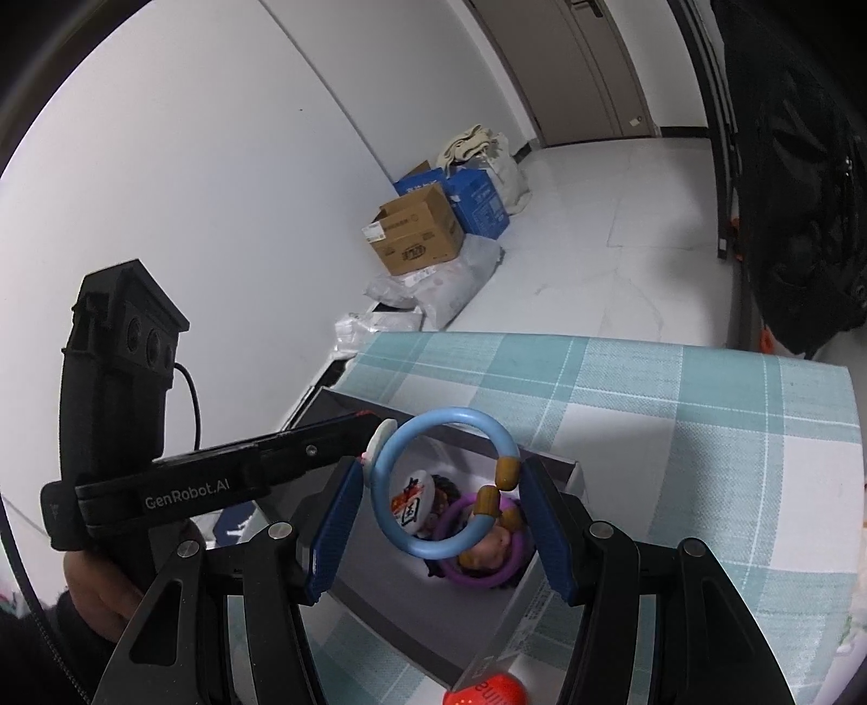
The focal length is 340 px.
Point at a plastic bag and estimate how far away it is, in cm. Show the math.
Position in the image: (356, 329)
Opposite edges: (336, 341), (409, 311)
Size in pixels = sqrt((409 - 336)^2 + (341 - 311)^2) = 79 px
Physical size ≈ 25.8 cm
Distance = focal length * physical size / size in pixels = 340 * 25.8 / 79 = 111.0 cm
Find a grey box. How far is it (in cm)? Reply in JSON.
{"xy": [459, 635], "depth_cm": 13.3}
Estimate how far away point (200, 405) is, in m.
0.766
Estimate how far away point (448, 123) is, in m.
1.316
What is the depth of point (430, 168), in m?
1.261
